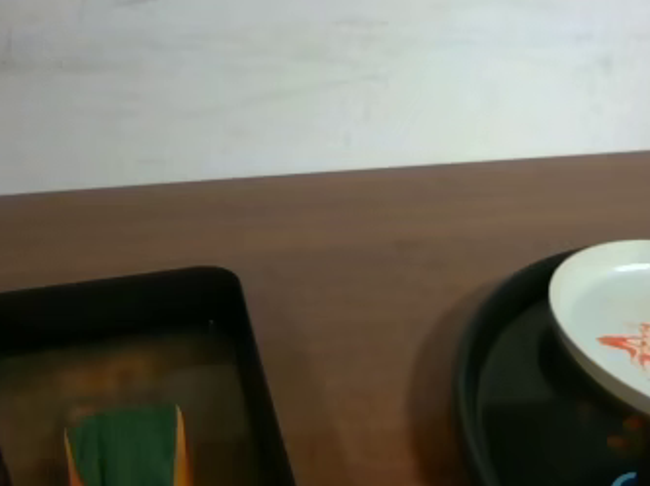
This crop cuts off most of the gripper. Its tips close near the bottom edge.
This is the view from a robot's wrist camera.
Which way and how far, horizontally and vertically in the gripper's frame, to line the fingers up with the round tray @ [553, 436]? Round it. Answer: 12 centimetres to the right / 16 centimetres down
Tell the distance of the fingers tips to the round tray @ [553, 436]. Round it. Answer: About 27 centimetres
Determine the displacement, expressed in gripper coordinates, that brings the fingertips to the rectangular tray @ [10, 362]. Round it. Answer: 19 centimetres to the left / 15 centimetres down / 24 centimetres forward
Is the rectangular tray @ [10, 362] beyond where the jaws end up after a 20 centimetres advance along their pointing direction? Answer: Yep
